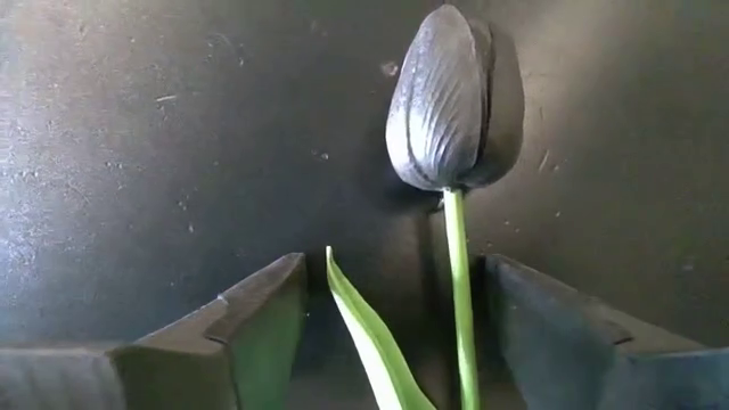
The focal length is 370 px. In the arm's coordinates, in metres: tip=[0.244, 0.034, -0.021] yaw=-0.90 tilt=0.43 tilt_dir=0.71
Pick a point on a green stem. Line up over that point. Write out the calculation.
Green stem: at (451, 195)
Going straight down, the gripper lands at: (401, 272)
Offset right in the image ≈ 0.009 m
Offset up in the image ≈ 0.019 m
Image right, in the arm's axes = (cos(yaw), sin(yaw)) = (cos(-0.90), sin(-0.90)) = (0.622, -0.783)
Image up, in the arm's axes = (-sin(yaw), cos(yaw)) = (0.783, 0.622)
Move = offset right × image right + offset up × image up = 0.009 × (0.622, -0.783) + 0.019 × (0.783, 0.622) = (0.020, 0.005) m
New position = tip + move = (0.244, 0.034) + (0.020, 0.005) = (0.264, 0.039) m
Length of the move = √(0.020² + 0.005²) = 0.021 m
Lined up before the move (within 0.02 m)? 0.021 ≥ 0.02, so no
